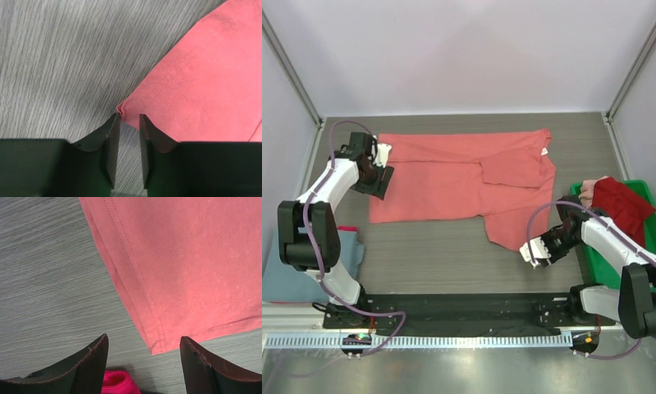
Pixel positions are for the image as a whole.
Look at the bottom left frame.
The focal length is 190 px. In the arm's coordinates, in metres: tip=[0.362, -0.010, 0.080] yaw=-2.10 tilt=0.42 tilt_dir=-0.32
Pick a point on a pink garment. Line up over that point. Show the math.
Pink garment: pixel (115, 385)
Going straight down, the gripper lands at: (151, 304)
Offset right in the picture ~ -0.045 m
Offset up in the picture ~ -0.111 m
Picture right, in the arm's axes = (cos(yaw), sin(yaw)) = (cos(-2.10), sin(-2.10)) = (-0.505, -0.863)
Picture up, in the arm's axes = (-sin(yaw), cos(yaw)) = (0.863, -0.505)
Move = offset right * picture right + offset up * picture up = -0.045 * (-0.505, -0.863) + (-0.111) * (0.863, -0.505) = (-0.073, 0.095) m
Goal = tip + move = (0.362, -0.010) + (-0.073, 0.095) = (0.289, 0.085) m
Length of the move = sqrt((-0.073)**2 + 0.095**2) = 0.120 m
Lined up already (within 0.02 m)? 0.120 >= 0.02, so no
